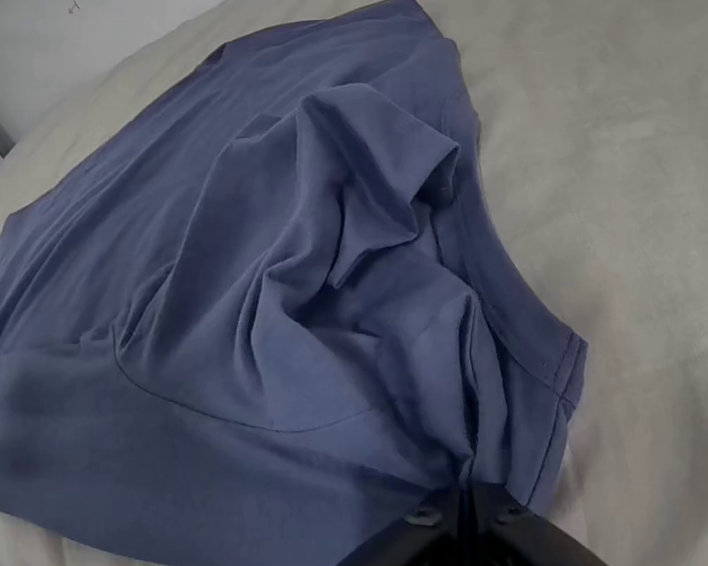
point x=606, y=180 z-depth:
6 in
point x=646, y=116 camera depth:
6 in
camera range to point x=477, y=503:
3 in
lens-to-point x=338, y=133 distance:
7 in
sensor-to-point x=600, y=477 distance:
4 in
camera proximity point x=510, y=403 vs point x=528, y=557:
Point x=528, y=557
